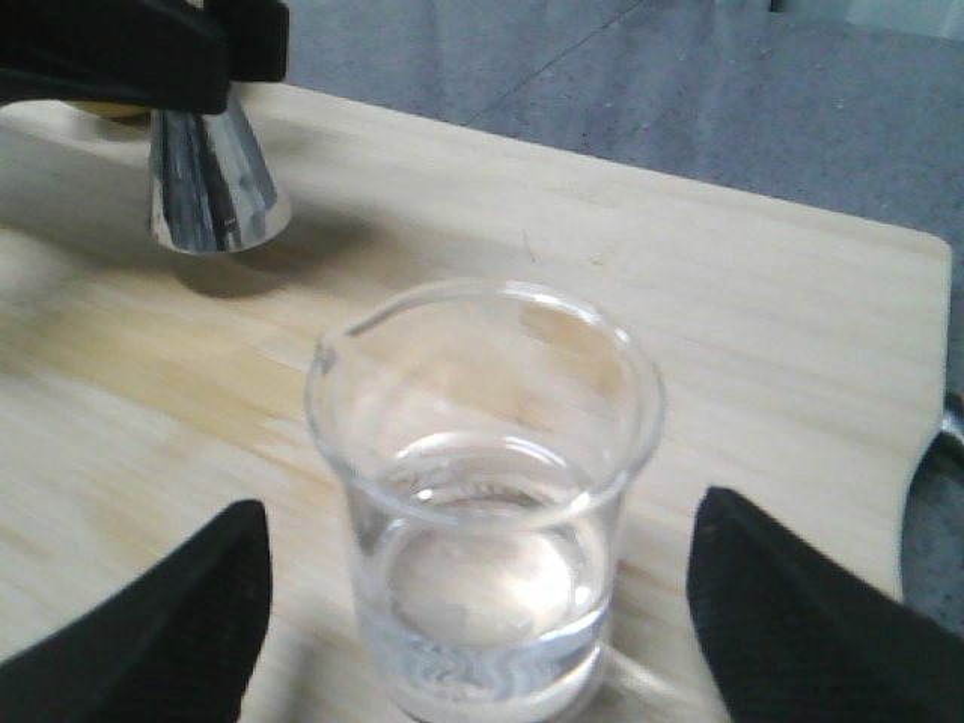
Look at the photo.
To be in line with the jigger, the fingertips should slide 7 cm left.
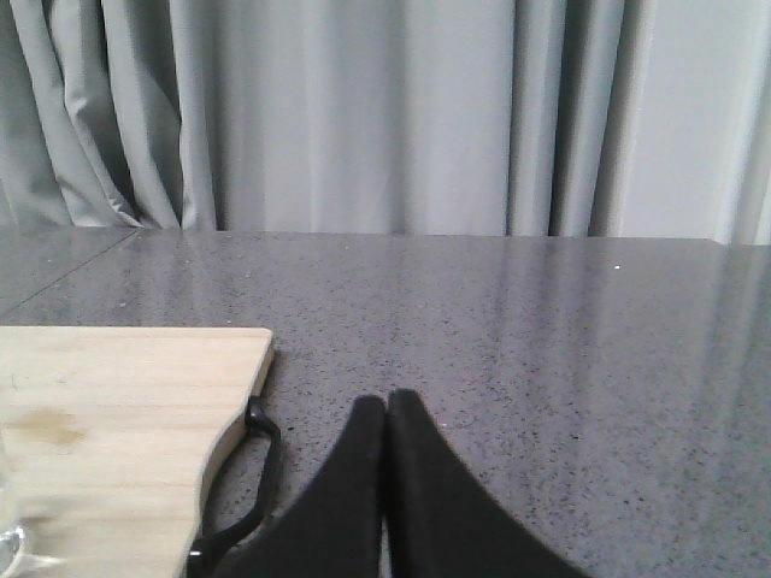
To be in line with the board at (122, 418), the fingertips should slide 13 cm left.
